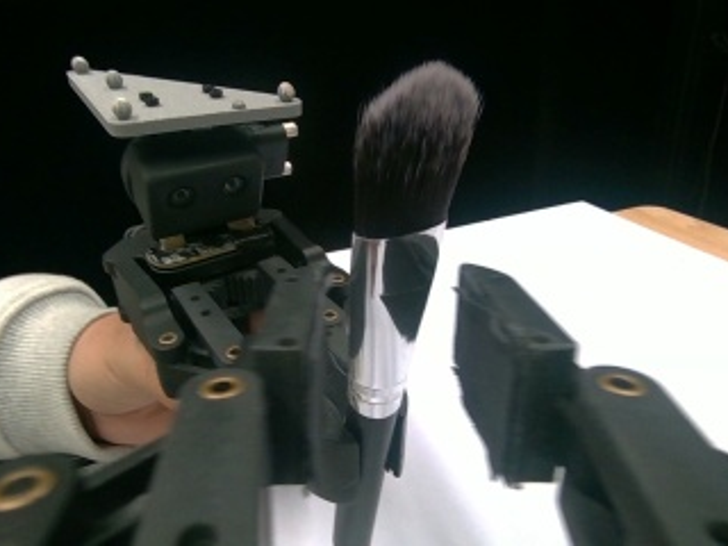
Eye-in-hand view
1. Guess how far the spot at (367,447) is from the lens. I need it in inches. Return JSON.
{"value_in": 4.4}
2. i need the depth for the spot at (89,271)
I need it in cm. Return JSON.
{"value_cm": 98.8}
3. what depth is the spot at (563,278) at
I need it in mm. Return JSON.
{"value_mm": 437}
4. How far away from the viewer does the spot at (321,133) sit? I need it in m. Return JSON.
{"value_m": 1.025}
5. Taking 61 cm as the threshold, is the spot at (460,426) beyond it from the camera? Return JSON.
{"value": false}
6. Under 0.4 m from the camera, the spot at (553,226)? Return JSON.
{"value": false}
